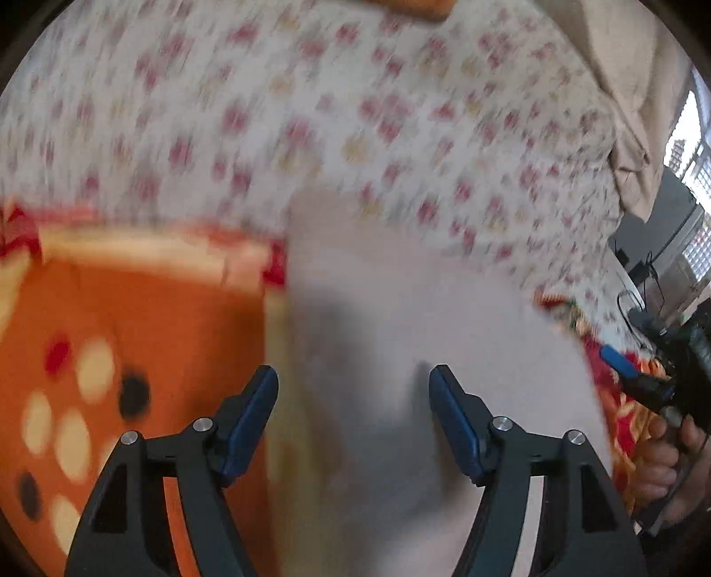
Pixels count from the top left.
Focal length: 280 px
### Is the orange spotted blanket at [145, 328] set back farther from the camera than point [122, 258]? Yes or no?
no

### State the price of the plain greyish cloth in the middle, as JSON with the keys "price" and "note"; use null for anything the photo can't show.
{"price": null, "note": "can't tell from the photo"}

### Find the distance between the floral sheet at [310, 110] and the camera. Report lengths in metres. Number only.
0.222

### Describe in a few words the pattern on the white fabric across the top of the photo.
Small pink and yellowish flowers

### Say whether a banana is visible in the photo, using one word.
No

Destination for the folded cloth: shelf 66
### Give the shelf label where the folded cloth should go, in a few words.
Shelf 66

